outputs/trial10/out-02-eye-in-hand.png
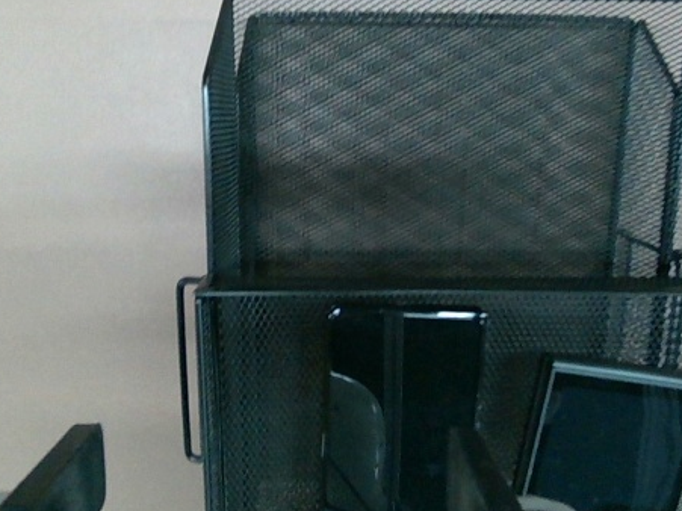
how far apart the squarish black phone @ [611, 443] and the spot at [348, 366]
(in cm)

12.4 centimeters

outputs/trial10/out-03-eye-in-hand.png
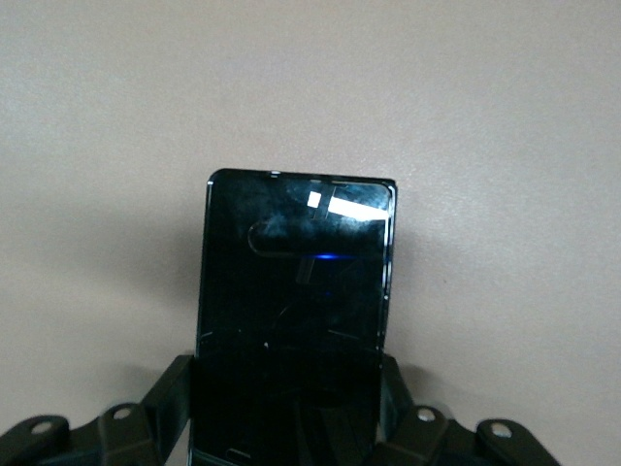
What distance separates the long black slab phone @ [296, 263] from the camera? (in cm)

12.6 centimeters

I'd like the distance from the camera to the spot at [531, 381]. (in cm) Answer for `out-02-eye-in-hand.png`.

28.1 centimeters

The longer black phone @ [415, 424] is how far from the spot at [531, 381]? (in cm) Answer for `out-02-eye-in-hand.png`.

6.0 centimeters

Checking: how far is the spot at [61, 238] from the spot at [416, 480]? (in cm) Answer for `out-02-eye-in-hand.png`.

27.2 centimeters

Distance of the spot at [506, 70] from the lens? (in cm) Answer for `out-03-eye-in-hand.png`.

14.3 centimeters

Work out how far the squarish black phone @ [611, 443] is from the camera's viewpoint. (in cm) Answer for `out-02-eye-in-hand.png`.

27.1 centimeters

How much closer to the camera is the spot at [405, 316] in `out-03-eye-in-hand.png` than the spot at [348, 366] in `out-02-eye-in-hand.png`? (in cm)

11.5 centimeters

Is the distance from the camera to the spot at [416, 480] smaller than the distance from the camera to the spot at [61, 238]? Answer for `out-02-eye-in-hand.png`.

Yep

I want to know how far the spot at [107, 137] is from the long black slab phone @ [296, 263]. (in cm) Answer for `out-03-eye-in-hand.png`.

9.8 centimeters

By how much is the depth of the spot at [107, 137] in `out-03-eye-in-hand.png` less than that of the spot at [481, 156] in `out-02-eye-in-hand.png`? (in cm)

22.5 centimeters

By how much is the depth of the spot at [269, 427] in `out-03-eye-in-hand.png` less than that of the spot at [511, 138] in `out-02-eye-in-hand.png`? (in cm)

24.8 centimeters

